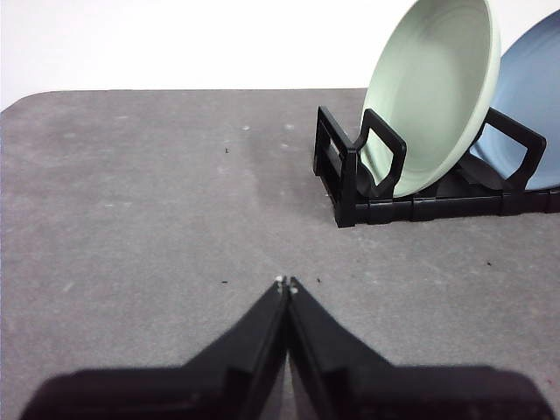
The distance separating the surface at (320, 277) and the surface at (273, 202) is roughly twelve centimetres.
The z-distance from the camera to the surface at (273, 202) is forty centimetres.
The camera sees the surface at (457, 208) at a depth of thirty-nine centimetres.
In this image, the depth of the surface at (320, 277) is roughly thirty-one centimetres.
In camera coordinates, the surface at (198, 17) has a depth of sixty-seven centimetres.
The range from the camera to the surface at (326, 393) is seven centimetres.
